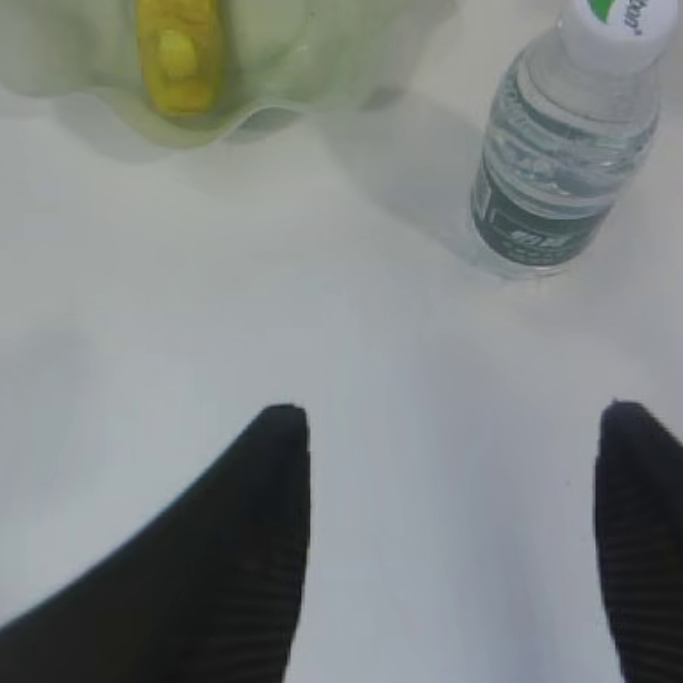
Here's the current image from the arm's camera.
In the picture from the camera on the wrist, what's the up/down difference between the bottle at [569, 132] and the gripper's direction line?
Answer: 1 mm up
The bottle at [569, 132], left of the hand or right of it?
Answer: right
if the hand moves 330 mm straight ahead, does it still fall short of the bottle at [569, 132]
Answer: no
